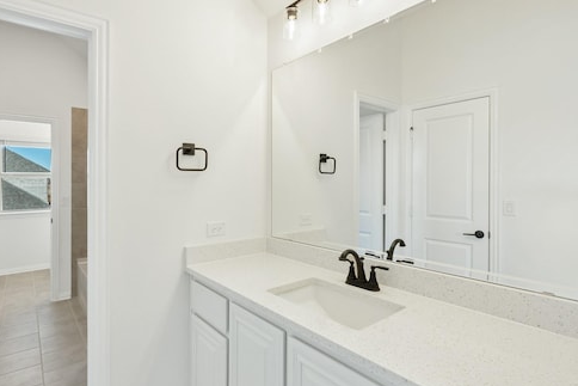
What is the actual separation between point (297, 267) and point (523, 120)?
119 cm

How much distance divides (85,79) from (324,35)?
322 cm

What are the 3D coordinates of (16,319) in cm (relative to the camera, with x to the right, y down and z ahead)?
(-266, 123, 286)

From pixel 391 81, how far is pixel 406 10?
0.30 metres

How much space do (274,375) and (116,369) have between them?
0.85m

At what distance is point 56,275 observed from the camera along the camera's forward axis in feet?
11.1

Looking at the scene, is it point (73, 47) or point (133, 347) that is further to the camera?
point (73, 47)

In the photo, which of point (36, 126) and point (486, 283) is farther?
point (36, 126)

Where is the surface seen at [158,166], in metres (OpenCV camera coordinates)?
(-0.69, -0.14, 1.59)

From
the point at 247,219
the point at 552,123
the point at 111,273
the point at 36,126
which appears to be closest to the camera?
the point at 552,123

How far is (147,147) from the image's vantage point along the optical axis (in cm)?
155

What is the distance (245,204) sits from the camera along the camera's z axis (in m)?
1.99

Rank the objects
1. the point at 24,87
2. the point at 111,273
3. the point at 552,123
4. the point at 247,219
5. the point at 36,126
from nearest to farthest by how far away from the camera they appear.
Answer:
the point at 552,123 < the point at 111,273 < the point at 247,219 < the point at 24,87 < the point at 36,126

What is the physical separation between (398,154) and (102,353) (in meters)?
1.69

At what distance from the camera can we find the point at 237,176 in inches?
76.2

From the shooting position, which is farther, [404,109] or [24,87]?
[24,87]

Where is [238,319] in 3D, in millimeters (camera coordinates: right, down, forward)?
(-228, 543, 1377)

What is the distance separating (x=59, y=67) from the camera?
328cm

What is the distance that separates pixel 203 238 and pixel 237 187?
373 mm

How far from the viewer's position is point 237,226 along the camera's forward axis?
6.42 ft

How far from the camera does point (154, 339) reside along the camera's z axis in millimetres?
1617

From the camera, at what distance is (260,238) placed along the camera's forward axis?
2.08 meters

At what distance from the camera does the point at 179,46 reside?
1.64 meters
